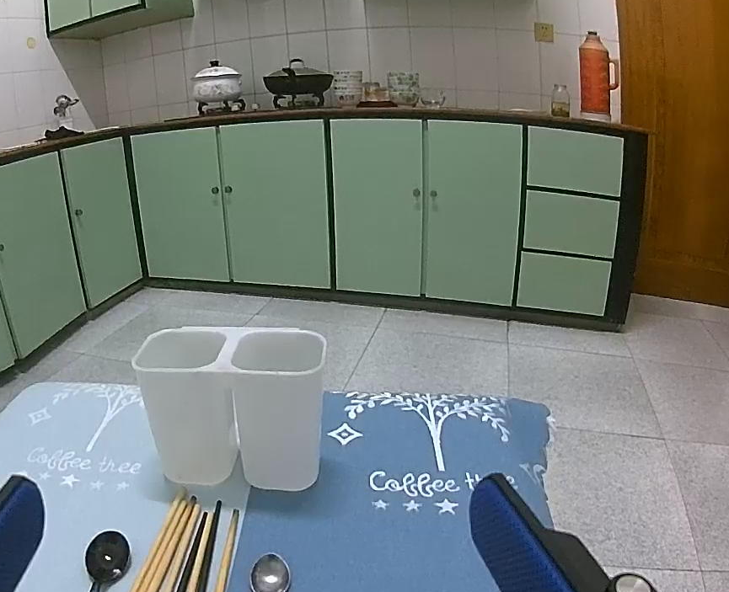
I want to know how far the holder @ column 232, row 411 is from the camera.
about 406 millimeters
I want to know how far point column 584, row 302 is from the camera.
about 1909 millimeters
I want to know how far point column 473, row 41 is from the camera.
about 2137 millimeters
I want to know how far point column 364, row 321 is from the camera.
about 2007 millimeters
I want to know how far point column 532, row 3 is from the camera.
about 2007 millimeters
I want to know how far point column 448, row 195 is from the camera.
about 1896 millimeters
